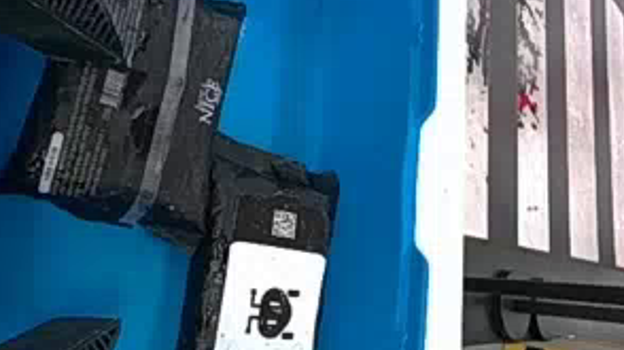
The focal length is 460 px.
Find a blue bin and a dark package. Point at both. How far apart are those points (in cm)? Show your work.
Blue bin: at (13, 266), depth ≈ 18.2 cm
Dark package: at (247, 344), depth ≈ 22.8 cm
Gap in the image plane ≈ 10.1 cm
Depth gap = 22.8 - 18.2 = 4.6 cm
Distance = sqrt(gap in the image plane^2 + depth gap^2) = sqrt(10.1^2 + 4.6^2) = 11.1 cm
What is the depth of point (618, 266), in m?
3.41
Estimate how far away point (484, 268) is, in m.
2.07
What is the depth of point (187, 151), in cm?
19.1
